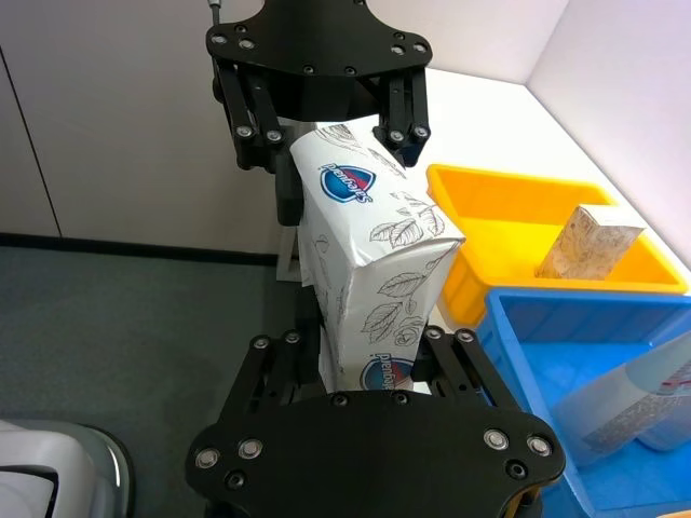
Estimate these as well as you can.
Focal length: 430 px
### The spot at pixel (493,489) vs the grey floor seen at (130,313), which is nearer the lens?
The spot at pixel (493,489), it seems.

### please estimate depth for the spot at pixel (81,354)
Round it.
Depth: 99 cm.

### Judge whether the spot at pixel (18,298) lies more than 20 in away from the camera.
Yes.

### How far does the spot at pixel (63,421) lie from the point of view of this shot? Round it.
80 cm.

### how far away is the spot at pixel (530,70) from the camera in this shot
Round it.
96 cm, roughly.

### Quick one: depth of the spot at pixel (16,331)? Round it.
Somewhere near 100 cm.

